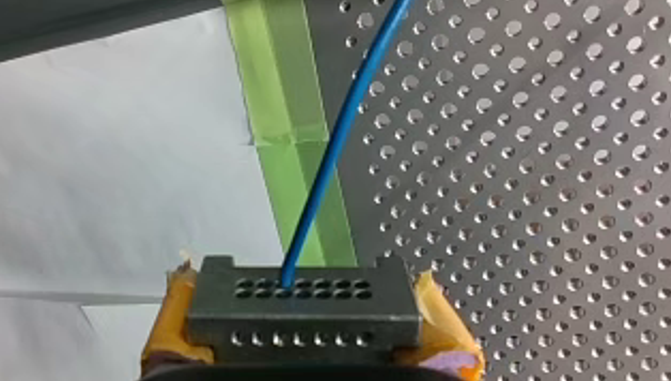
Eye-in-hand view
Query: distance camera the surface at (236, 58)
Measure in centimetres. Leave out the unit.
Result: 40.3
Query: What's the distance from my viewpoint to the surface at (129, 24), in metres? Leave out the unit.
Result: 0.414
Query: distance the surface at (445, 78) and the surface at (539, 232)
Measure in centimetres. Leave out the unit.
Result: 11.1
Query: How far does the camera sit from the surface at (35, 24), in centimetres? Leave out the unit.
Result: 42.9
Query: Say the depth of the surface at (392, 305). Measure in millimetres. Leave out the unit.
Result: 115
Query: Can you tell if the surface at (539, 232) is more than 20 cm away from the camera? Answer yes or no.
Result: yes
